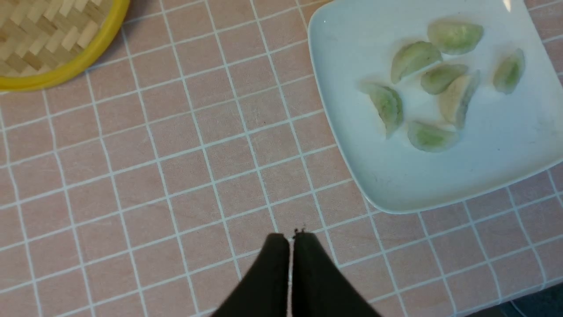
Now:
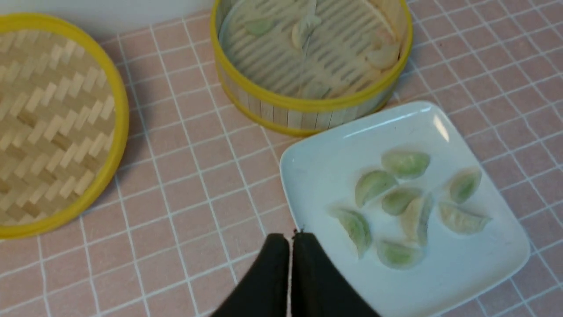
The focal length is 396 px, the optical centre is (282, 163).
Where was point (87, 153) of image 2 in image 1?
[89, 1]
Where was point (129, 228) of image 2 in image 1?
[139, 89]
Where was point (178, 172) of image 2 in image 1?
[192, 30]
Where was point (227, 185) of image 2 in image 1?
[247, 48]
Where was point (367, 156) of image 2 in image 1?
[410, 24]
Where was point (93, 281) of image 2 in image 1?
[104, 140]
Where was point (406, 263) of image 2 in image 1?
[438, 145]
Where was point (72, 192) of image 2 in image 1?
[75, 44]
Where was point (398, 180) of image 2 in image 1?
[443, 55]
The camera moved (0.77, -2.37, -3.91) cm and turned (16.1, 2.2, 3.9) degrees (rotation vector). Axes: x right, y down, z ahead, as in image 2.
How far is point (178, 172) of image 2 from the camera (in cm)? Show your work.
In image 1: (192, 30)
Lens distortion: small
With the camera's turn undone = (192, 30) rotated by (-16.1, -2.2, -3.9) degrees = (176, 152)
Disparity in y = 152 - 172 = -20 px
Pixels from centre = 152 - 163 = -11 px
Depth = (focal length * move down - pixels from centre * move ahead) / disparity = (396 * (-2.37) - (-11) * (-3.91)) / (-20) = (-938.52 - 43.01) / (-20) = -981.53 / (-20) = 49.1 cm
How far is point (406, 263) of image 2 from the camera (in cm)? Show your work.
In image 1: (438, 145)
Lens distortion: small
With the camera's turn undone = (438, 145) rotated by (-16.1, -2.2, -3.9) degrees = (426, 247)
Disparity in x = 426 - 406 = 20 px
Pixels from centre = 426 - 282 = 144 px
Depth = (focal length * move right - pixels from centre * move ahead) / disparity = (396 * 0.77 - 144 * (-3.91)) / 20 = (304.92 - (-563.04)) / 20 = 867.96 / 20 = 43.4 cm
